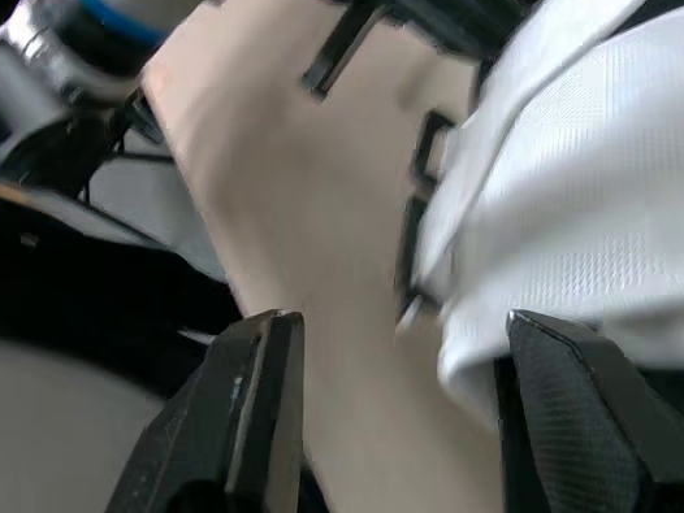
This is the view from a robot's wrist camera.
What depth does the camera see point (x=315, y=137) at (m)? Roughly 0.28m
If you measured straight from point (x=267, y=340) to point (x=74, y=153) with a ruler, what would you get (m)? Roughly 0.25m
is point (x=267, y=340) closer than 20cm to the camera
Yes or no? Yes
